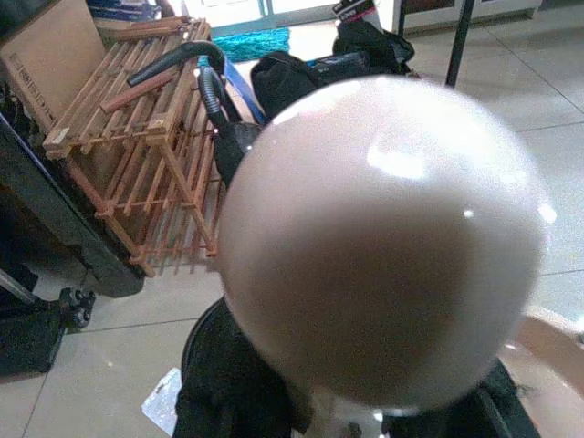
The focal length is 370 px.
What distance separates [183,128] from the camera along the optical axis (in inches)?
40.22

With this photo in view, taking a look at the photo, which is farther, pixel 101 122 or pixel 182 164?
pixel 182 164

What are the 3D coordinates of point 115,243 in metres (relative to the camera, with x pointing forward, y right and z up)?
(0.891, -0.432, -0.063)

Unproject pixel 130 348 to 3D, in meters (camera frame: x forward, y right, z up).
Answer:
(0.887, -0.394, -0.312)

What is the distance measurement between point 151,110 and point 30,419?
28.15 inches

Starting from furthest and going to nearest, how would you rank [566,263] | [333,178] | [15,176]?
1. [566,263]
2. [15,176]
3. [333,178]

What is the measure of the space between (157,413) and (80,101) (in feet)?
2.236

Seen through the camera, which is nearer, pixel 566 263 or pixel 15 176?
pixel 15 176

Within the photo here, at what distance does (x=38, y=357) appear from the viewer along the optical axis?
2.798 ft

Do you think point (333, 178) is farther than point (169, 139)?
No

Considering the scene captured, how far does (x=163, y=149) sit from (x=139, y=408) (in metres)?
0.549

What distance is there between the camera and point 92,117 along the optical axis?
74.5cm

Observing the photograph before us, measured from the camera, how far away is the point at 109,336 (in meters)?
0.914

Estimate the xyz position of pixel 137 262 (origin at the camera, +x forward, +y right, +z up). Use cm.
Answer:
(95.8, -40.7, -11.6)

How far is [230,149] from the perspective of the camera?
3.025 feet

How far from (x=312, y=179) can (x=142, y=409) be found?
2.966 feet

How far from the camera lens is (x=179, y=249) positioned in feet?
3.416

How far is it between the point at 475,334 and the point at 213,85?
926 mm

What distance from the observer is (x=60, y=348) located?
910 mm

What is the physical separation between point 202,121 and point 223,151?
155mm

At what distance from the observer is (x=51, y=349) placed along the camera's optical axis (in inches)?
34.20

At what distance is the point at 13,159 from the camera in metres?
0.659

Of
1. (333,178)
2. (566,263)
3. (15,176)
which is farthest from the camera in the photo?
(566,263)
